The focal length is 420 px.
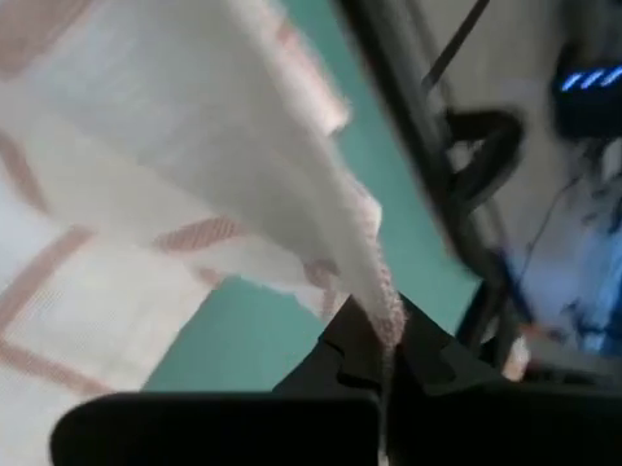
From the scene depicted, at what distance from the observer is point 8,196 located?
0.466ft

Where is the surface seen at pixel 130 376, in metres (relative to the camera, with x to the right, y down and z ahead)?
(-0.070, 0.055, 0.164)

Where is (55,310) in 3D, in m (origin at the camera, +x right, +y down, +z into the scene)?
(-0.090, 0.027, 0.150)

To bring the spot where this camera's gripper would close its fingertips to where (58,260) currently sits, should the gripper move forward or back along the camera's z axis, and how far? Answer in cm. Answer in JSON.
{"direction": "forward", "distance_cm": 4.3}

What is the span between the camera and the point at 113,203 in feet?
0.528

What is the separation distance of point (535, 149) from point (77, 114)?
332.6cm

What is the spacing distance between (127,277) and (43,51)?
8.3cm

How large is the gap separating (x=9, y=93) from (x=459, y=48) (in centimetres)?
230.2

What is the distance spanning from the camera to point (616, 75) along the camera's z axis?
9.151 feet

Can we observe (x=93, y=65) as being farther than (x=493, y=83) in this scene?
No

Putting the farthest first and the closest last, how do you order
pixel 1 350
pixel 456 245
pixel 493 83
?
pixel 493 83 > pixel 456 245 > pixel 1 350

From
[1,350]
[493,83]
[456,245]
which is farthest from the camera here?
[493,83]

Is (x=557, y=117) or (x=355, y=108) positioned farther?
(x=557, y=117)

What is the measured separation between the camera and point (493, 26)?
2320 mm

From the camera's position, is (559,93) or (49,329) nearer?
(49,329)

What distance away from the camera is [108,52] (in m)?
0.148

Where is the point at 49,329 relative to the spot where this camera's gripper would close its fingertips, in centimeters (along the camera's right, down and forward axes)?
(-10.6, 1.5, 4.1)

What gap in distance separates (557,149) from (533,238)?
0.791 meters

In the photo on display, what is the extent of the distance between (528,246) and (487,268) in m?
3.093

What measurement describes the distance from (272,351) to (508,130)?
0.761ft

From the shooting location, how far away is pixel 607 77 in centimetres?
283.3

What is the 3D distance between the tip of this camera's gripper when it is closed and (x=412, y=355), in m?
0.040

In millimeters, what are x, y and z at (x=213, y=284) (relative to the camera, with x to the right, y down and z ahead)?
(-43, 23, 189)

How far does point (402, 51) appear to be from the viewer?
23.8 centimetres

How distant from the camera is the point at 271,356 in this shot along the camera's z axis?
20.8cm

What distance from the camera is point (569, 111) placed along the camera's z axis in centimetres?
309.3

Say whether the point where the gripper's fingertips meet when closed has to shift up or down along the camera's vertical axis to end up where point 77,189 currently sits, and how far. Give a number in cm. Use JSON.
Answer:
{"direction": "up", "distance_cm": 3.5}
